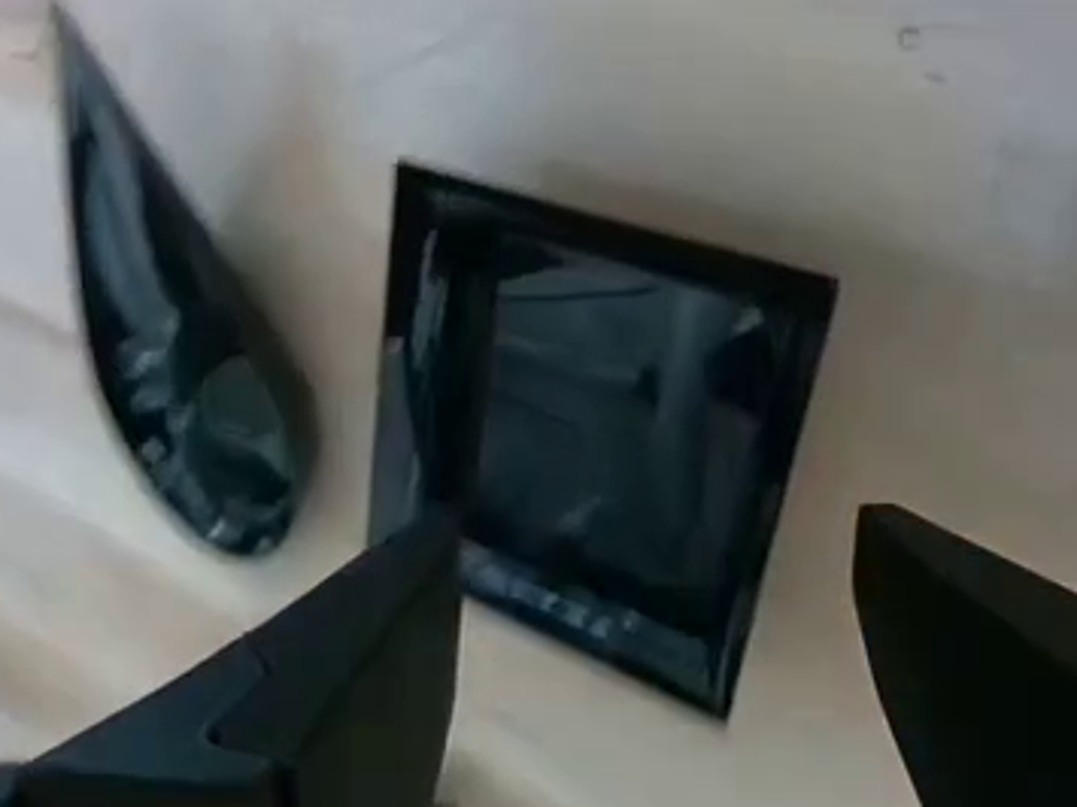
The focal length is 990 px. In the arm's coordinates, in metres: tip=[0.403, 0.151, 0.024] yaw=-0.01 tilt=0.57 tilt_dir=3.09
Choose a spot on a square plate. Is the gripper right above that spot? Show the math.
Square plate: pixel (602, 435)
Spot straight below the gripper: (762, 482)
Offset right in the picture: about -0.023 m
Offset up in the picture: about 0.002 m
Picture right, in the arm's axes = (cos(yaw), sin(yaw)) = (cos(-0.01), sin(-0.01)) = (1.000, -0.010)
Picture up, in the arm's axes = (-sin(yaw), cos(yaw)) = (0.010, 1.000)
Move = offset right * picture right + offset up * picture up = -0.023 * (1.000, -0.010) + 0.002 * (0.010, 1.000) = (-0.023, 0.002) m
Target = tip + move = (0.403, 0.151) + (-0.023, 0.002) = (0.380, 0.153) m
Length of the move = sqrt((-0.023)^2 + 0.002^2) = 0.023 m
Lined up (within 0.02 m)? 0.023 >= 0.02, so no
